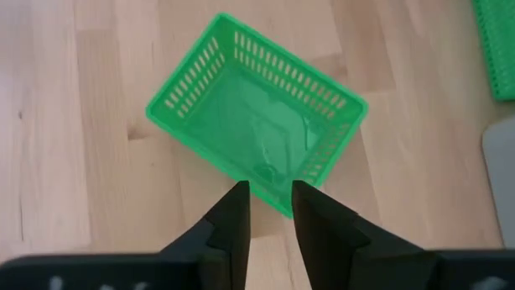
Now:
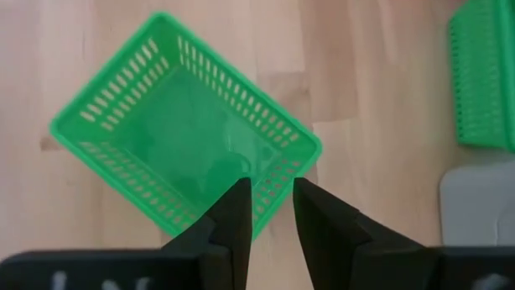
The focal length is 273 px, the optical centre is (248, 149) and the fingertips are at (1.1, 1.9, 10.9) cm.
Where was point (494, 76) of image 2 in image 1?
out of view
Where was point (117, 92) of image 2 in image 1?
[189, 84]
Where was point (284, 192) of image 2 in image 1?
[334, 157]
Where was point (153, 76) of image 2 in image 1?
[214, 70]
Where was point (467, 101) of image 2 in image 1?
[499, 59]
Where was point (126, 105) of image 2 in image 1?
[194, 96]
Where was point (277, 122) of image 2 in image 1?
[325, 92]
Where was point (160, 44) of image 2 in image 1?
[220, 40]
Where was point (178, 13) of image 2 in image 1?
[233, 12]
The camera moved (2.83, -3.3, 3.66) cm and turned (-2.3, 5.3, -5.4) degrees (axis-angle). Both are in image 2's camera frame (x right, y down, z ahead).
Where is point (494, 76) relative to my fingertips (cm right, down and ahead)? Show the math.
Match in image 1: out of view, so can't triangulate
Depth by eye ≈ 21.6 cm
Right of the camera ≈ 19.8 cm
Down from the camera ≈ -5.9 cm
Offset = (right, down, depth) - fingertips = (19.8, -5.9, 21.6) - (1.1, 1.9, 10.9) = (18.7, -7.8, 10.7) cm
Is that point where the fingertips would close? no
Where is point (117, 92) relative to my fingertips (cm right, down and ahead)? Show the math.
Match in image 1: (189, 84)
Lens distortion: small
With the camera's turn undone = (189, 84) rotated by (2.3, -5.3, 5.4) degrees = (168, 64)
Shift in x = 168 - 117 = 51 px
Pixels from centre = 168 - 248 = -80 px
Depth = (focal length × move right - pixels from centre × move ahead) / shift = (273 × 2.83 - (-80) × 3.66) / 51 = (772.59 - (-292.8)) / 51 = 1065.39 / 51 = 20.9 cm
Right of the camera = (x - centre x) × depth / focal length = (117 - 248) × 20.9 / 273 = -10.0 cm
Down from the camera = (y - centre y) × depth / focal length = (92 - 149) × 20.9 / 273 = -4.4 cm
Offset = (right, down, depth) - fingertips = (-10.0, -4.4, 20.9) - (1.1, 1.9, 10.9) = (-11.1, -6.3, 10.0) cm
Is that point where the fingertips would close? no
